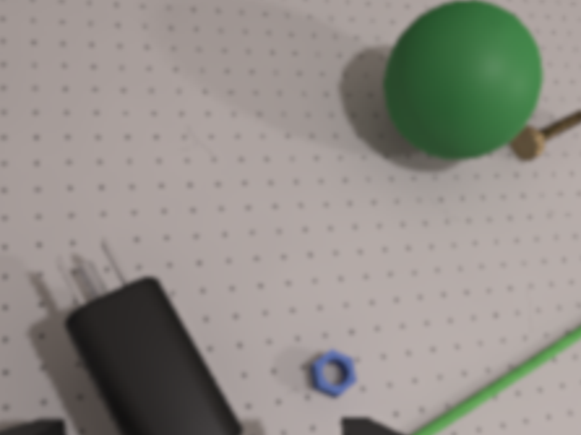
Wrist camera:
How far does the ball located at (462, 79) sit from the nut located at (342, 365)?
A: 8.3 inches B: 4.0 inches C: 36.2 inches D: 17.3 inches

B

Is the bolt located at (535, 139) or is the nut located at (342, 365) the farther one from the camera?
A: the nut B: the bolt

B

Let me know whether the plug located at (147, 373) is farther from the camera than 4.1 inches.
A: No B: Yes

B

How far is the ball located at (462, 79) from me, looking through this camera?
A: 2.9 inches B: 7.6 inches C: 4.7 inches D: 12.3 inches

B

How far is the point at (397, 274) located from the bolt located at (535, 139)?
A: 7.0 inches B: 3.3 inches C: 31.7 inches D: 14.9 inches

B

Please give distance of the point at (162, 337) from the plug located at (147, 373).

0.4 inches

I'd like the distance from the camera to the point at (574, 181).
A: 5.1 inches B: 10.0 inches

B

